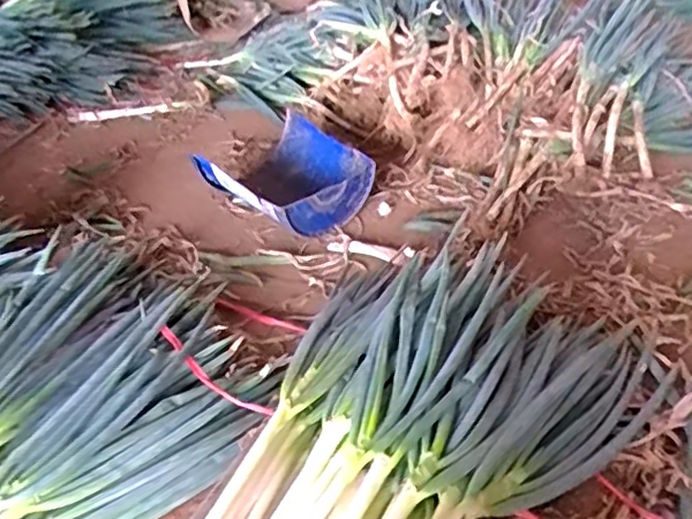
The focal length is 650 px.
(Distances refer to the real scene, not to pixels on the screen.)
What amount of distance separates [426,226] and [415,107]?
0.510m

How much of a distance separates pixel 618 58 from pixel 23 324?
1.763 m

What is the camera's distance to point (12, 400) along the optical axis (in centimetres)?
104.0

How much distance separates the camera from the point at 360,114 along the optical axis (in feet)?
6.768

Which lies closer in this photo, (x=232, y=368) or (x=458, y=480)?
(x=458, y=480)

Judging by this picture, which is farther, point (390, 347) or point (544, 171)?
point (544, 171)

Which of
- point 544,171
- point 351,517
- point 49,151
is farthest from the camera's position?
point 49,151

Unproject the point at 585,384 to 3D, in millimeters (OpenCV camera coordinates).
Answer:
(377, 197, 1041)

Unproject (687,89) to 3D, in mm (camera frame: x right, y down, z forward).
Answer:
(1055, -526, 2053)

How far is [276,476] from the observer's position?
896 millimetres

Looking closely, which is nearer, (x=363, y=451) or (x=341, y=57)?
(x=363, y=451)

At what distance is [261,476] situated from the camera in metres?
0.876

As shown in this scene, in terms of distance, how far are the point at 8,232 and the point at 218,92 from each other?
1.160 m

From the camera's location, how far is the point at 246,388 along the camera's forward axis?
1.125 metres

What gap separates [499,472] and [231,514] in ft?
1.172

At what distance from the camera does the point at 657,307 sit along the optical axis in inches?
49.70

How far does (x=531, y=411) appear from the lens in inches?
37.42

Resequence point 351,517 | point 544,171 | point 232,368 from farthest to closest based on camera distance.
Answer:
point 544,171 > point 232,368 > point 351,517

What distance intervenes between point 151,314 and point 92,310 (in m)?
0.135

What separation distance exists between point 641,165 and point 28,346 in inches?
59.11

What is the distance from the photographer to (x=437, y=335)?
0.982 meters

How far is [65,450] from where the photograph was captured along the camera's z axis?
3.270 feet

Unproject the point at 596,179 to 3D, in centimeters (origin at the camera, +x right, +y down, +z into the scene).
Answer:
(62.4, -20.0, 164.8)
